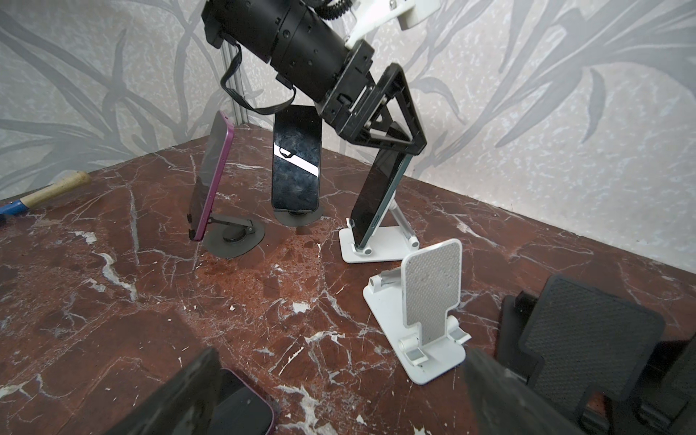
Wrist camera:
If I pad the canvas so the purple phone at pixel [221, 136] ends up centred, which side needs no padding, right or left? right
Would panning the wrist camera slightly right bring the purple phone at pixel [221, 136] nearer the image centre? no
